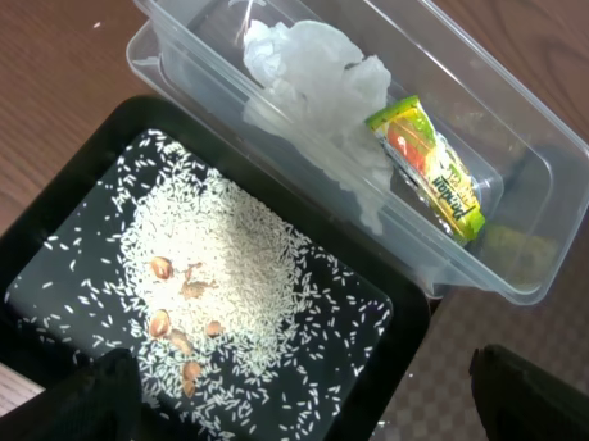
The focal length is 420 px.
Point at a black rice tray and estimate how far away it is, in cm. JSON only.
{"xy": [284, 321], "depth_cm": 32.3}
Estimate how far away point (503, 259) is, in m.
0.317
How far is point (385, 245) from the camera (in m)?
0.338
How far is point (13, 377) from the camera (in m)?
0.271
